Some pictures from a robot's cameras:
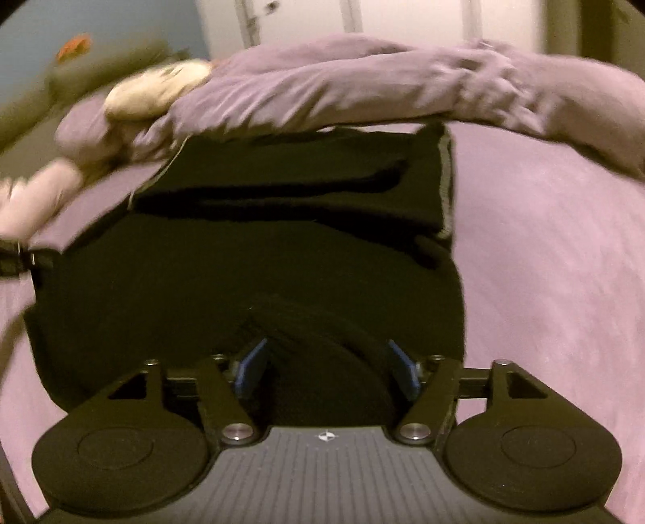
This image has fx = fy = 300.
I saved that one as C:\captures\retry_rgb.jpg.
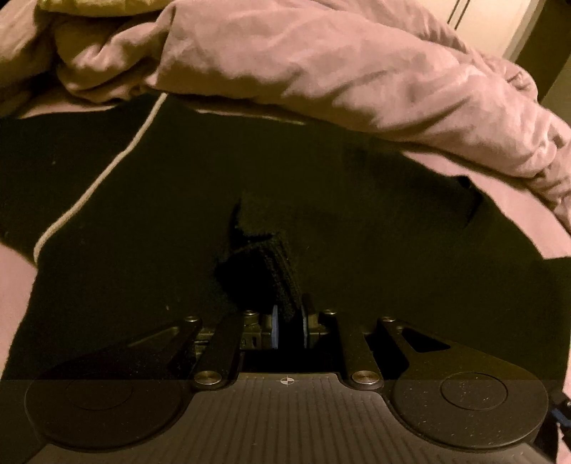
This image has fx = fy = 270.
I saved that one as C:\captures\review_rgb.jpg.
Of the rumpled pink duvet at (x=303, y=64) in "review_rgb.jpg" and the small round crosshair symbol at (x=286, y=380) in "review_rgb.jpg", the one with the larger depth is the rumpled pink duvet.
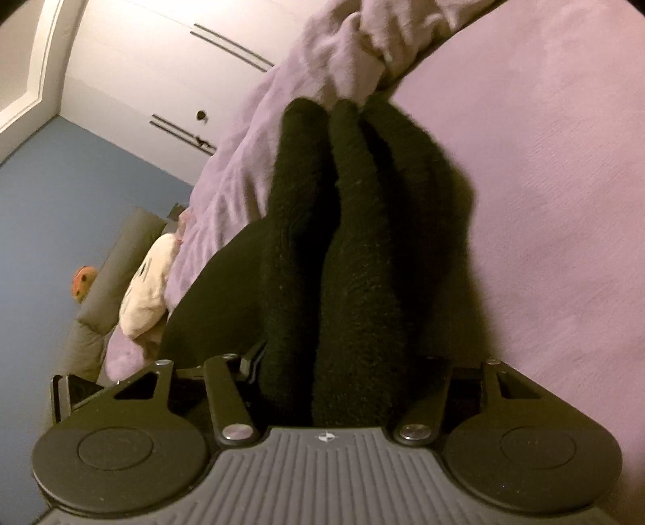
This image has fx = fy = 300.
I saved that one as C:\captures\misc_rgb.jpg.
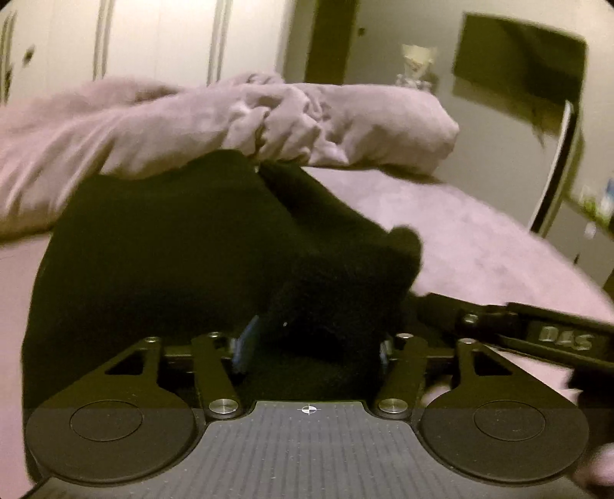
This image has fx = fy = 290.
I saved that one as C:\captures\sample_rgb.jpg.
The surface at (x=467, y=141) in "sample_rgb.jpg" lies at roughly 155.6 cm from the camera.
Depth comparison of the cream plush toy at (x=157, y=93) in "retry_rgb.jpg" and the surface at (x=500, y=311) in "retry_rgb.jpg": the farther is the cream plush toy at (x=157, y=93) in "retry_rgb.jpg".
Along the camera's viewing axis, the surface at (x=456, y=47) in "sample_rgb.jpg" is 134.6 cm out.
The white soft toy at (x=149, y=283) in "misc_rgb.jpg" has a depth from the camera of 62.6 cm.
